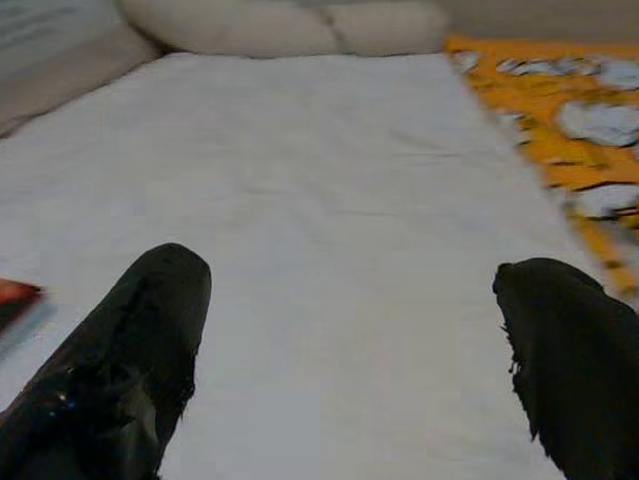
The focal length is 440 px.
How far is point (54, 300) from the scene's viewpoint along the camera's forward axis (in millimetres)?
375

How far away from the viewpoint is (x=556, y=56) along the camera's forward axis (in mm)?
954

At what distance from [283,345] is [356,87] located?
628mm

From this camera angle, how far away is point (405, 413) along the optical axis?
289 mm

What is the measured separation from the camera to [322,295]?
1.237 ft

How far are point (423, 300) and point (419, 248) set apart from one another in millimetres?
73

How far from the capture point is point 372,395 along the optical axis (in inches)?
11.82

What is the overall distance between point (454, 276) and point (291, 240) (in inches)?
6.24

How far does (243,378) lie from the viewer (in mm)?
311

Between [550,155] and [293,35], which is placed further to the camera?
[293,35]

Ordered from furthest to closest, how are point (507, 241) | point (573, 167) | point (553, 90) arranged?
1. point (553, 90)
2. point (573, 167)
3. point (507, 241)

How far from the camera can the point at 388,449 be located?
270mm

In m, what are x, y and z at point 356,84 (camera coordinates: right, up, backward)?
(0.069, 0.297, -0.845)

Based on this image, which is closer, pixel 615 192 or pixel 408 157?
pixel 615 192

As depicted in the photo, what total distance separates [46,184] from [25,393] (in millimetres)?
575

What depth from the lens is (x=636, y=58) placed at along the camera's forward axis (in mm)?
948

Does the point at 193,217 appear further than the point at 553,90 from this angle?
No

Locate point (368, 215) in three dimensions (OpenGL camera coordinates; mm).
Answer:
(52, 26, -477)

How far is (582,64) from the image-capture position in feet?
2.950

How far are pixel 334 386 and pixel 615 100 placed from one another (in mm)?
718

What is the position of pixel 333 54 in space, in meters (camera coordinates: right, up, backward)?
(0.031, 0.436, -1.033)

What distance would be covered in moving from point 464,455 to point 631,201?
13.69 inches

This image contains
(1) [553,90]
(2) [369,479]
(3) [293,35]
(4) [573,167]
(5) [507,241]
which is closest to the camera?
(2) [369,479]
